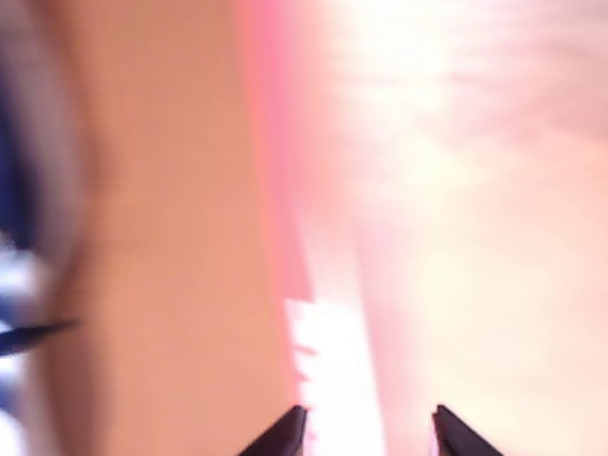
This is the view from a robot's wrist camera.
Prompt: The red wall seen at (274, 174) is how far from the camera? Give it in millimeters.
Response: 266mm or so.

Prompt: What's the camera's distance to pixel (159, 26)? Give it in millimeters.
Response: Pixel (159, 26) sits about 264mm away.

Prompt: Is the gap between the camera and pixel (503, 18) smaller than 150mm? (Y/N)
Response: N.

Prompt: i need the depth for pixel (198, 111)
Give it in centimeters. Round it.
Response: I'd say 27cm.

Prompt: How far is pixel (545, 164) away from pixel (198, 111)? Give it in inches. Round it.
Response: Looks like 5in.

